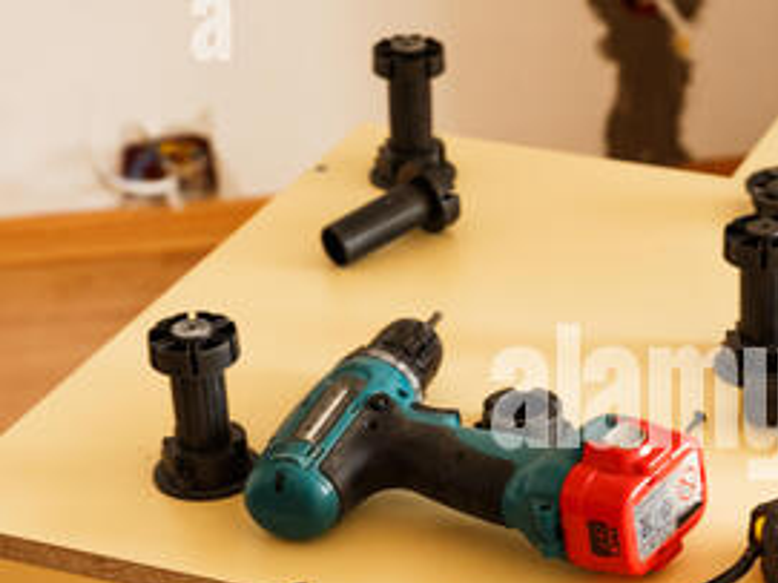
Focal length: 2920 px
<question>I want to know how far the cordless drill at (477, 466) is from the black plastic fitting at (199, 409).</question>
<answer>5.9 inches.</answer>
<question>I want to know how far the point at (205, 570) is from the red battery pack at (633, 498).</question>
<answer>8.8 inches.</answer>
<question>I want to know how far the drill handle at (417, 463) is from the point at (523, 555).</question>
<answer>2.9 inches.</answer>
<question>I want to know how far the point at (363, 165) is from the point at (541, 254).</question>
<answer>7.5 inches.</answer>
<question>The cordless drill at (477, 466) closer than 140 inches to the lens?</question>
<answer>Yes.</answer>
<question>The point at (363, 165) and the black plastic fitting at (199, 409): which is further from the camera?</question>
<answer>The point at (363, 165).</answer>
